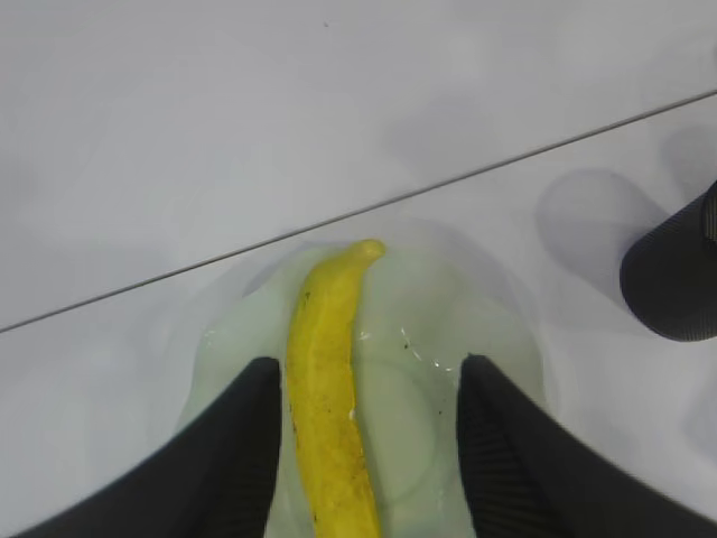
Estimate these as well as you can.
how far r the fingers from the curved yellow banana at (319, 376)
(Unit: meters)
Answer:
Estimated at 0.209 meters.
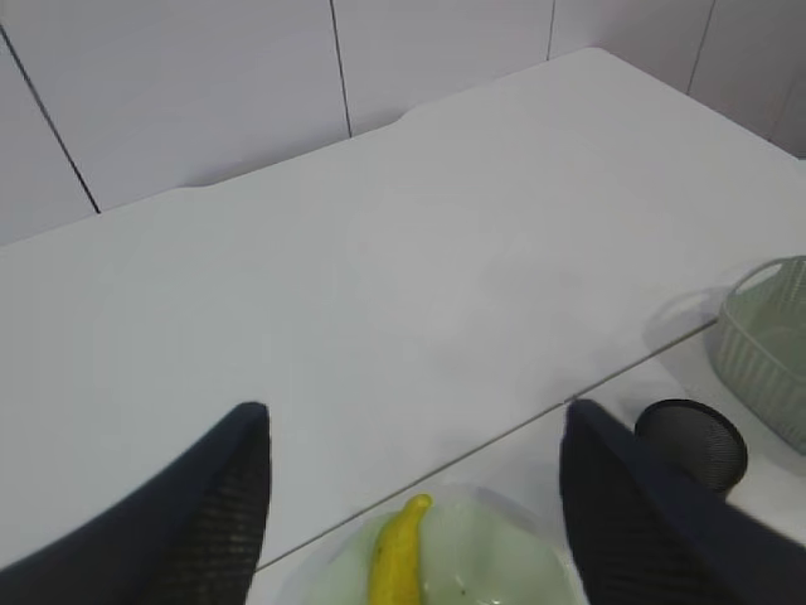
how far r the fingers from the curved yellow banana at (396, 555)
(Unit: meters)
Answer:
Estimated at 0.399 meters.
